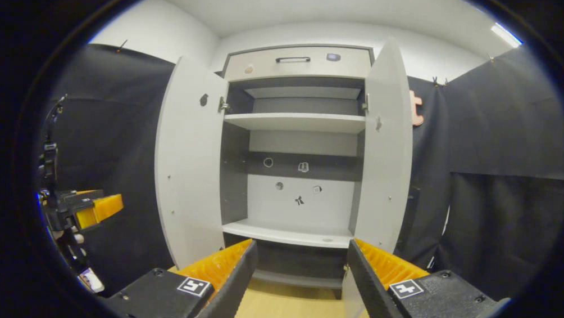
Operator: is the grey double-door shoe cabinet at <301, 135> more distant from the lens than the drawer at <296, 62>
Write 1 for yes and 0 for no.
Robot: 1
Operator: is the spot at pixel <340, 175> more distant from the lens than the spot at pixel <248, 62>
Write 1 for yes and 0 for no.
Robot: 1
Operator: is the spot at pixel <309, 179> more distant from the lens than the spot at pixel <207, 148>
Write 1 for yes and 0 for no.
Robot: 1
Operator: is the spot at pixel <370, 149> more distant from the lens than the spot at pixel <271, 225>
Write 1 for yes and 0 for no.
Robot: 0
